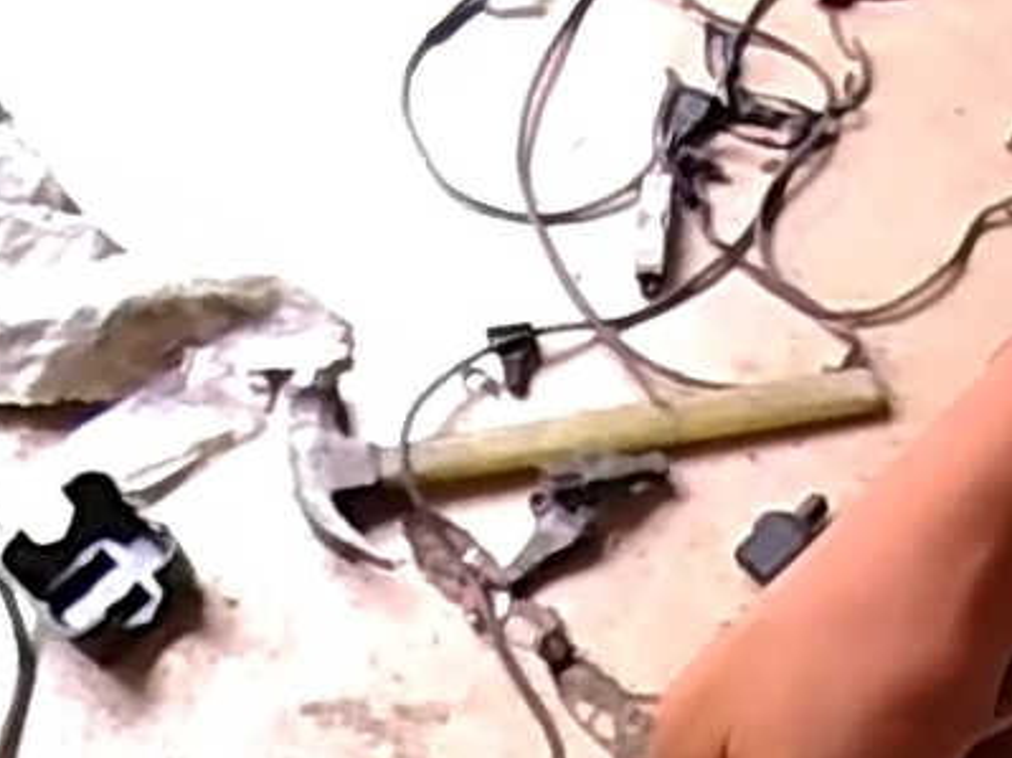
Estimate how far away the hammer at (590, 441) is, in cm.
89.5
